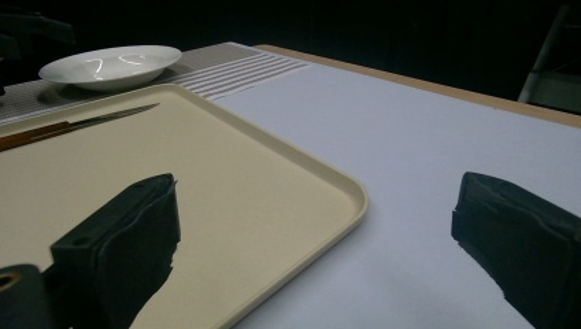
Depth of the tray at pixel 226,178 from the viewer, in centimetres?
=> 26 cm
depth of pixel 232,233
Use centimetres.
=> 21 cm
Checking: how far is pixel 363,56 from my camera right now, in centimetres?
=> 149 cm
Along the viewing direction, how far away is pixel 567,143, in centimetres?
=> 31 cm
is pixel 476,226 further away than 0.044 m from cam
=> Yes
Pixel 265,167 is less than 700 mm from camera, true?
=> Yes
